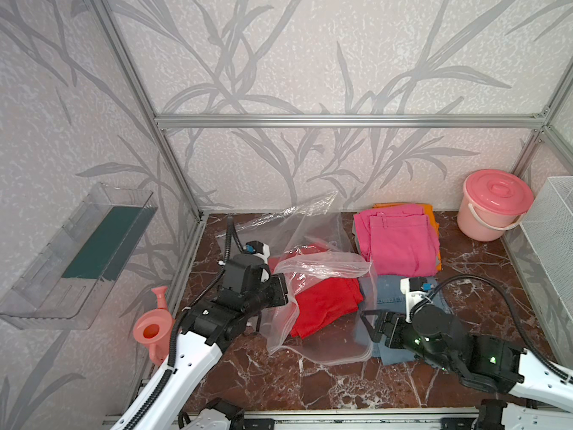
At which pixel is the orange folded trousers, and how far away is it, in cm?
(431, 218), 115.7 cm
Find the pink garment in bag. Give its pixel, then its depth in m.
(396, 240), 1.025 m
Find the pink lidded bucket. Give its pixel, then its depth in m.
(481, 217), 1.023 m
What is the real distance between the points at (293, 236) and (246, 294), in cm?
42.5
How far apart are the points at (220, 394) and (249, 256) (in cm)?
45.2
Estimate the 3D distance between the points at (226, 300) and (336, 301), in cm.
41.6
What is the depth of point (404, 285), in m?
0.646
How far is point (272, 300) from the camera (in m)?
0.659
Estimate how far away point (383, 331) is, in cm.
60.9
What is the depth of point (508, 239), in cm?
119.9
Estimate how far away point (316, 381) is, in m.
0.839
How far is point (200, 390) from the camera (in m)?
0.821
